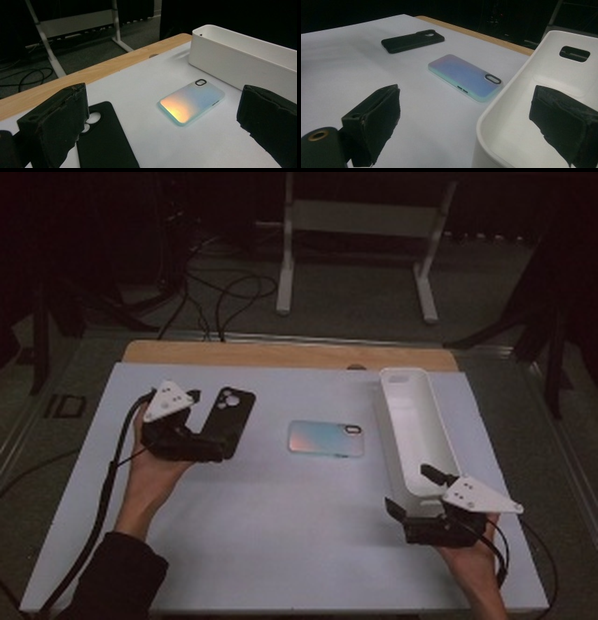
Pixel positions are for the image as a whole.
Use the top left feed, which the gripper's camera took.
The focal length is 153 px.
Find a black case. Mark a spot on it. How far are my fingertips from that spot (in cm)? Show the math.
Where the fingertips would meet: pixel (161, 94), depth ≈ 11.4 cm
Black case: pixel (106, 140), depth ≈ 24.8 cm
Ahead = object depth − fingertip depth = 24.8 − 11.4 = 13.4 cm
Right of the fingertips ≈ -7.9 cm
Down from the fingertips ≈ 8.5 cm
Distance = √(ahead² + right² + down²) = √(13.4² + (-7.9)² + 8.5²) = 17.7 cm
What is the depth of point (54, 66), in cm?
144.8
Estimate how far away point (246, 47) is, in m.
0.388
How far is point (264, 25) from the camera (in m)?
0.814
